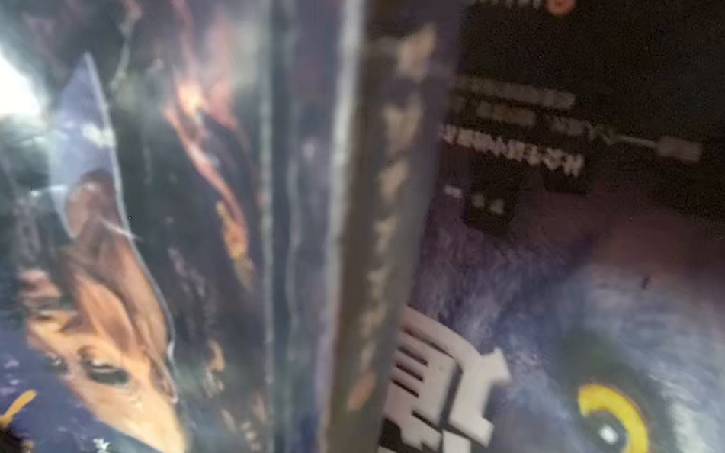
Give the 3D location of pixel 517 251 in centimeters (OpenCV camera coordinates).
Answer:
(4.1, 0.7, 15.4)

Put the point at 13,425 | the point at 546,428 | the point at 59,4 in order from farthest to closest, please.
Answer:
the point at 546,428
the point at 13,425
the point at 59,4

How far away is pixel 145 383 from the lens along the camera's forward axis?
10.2 cm

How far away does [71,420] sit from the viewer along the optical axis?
0.120m

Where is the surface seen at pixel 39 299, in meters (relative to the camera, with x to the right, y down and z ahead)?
(-0.063, 0.013, 0.091)

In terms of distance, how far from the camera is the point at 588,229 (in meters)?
0.144

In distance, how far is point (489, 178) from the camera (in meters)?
0.156

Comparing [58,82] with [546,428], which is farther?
[546,428]

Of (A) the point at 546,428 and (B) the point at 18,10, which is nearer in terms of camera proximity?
(B) the point at 18,10

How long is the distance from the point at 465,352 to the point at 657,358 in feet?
0.155

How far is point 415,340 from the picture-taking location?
17.5 cm

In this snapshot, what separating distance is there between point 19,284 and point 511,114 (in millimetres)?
127

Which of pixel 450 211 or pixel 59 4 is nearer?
pixel 59 4

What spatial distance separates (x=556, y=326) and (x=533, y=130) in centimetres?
5.0

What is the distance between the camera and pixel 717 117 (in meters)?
0.128

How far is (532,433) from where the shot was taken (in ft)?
0.526

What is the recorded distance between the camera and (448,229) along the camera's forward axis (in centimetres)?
16.4

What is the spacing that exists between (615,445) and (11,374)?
156 millimetres

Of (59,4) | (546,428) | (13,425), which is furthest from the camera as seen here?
(546,428)

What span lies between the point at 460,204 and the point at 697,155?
0.055 meters

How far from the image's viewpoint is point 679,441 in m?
0.144

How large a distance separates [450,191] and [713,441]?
85mm

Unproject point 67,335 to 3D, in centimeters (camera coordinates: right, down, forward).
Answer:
(-6.2, 2.1, 9.8)
